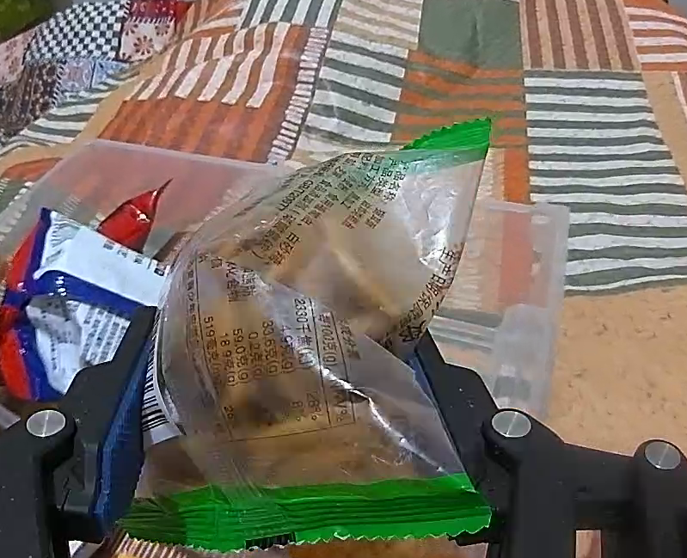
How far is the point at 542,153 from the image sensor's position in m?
0.40

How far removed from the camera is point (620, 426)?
19.6 cm

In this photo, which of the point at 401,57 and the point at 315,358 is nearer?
the point at 315,358

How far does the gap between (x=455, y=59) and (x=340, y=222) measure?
43.9 cm

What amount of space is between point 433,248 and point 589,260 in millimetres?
231

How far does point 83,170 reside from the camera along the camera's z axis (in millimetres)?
263

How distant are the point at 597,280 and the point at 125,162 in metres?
0.27

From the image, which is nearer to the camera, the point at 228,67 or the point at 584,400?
the point at 584,400

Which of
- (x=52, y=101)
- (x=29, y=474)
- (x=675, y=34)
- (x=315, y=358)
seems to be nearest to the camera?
(x=29, y=474)

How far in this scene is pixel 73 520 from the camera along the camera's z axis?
0.206ft

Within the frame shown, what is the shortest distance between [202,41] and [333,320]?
503mm

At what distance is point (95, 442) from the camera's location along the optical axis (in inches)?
2.85

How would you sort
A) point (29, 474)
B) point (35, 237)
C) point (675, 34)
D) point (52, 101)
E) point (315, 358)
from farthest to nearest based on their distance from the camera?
point (52, 101), point (675, 34), point (35, 237), point (315, 358), point (29, 474)

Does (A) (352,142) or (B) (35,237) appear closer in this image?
(B) (35,237)

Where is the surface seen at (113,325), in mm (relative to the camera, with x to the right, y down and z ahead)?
(-74, 17, 162)

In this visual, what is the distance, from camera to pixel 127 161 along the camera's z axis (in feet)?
0.86

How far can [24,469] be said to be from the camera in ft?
0.21

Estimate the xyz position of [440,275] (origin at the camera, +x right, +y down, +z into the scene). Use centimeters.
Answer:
(1.9, 0.0, 10.1)

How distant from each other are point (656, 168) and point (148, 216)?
1.161 ft

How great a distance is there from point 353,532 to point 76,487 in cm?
4.1

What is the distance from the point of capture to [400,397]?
0.281 ft

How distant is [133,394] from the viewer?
8.8 cm

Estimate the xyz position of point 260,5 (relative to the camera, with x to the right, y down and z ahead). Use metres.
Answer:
(-0.082, -0.282, 0.496)
